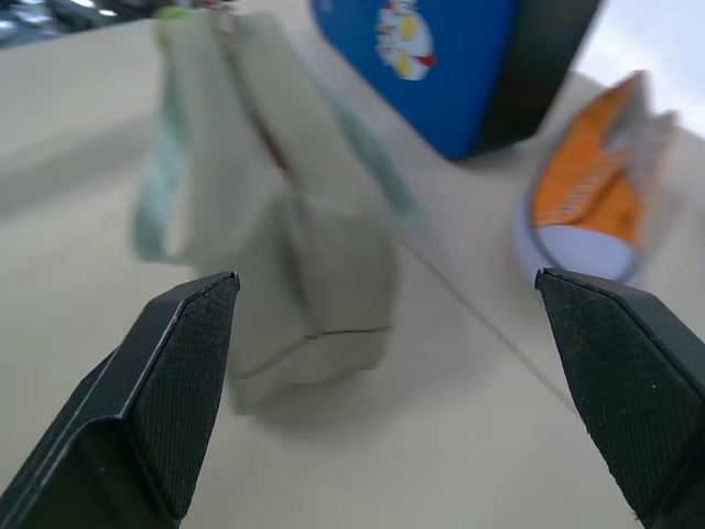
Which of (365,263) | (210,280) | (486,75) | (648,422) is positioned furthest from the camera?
(486,75)

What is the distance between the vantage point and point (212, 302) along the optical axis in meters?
0.087

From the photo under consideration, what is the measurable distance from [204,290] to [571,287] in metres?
0.074

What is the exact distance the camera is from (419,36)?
402 mm

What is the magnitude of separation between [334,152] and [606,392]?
0.477 feet

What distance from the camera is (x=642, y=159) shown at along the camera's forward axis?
0.357 meters

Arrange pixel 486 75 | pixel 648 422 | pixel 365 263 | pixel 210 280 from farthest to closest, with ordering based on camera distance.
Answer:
pixel 486 75, pixel 365 263, pixel 210 280, pixel 648 422

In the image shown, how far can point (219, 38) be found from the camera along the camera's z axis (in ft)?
0.782

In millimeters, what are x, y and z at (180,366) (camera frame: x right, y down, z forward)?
(-26, 16, 69)

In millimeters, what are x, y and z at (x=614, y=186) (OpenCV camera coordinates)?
(219, -63, 353)

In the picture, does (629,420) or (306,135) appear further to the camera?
(306,135)

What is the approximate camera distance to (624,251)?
12.33 inches

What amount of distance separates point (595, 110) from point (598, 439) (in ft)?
1.476

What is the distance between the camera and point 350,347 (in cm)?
20.7

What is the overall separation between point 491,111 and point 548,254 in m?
0.132

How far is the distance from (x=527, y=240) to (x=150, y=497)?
328 mm

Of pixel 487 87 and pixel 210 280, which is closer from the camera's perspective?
pixel 210 280

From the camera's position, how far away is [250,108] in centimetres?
20.6

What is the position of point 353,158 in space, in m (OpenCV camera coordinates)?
(0.003, -0.046, 0.191)

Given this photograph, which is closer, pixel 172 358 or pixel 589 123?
pixel 172 358

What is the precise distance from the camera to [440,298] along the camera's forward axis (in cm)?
32.4

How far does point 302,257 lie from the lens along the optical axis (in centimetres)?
16.7
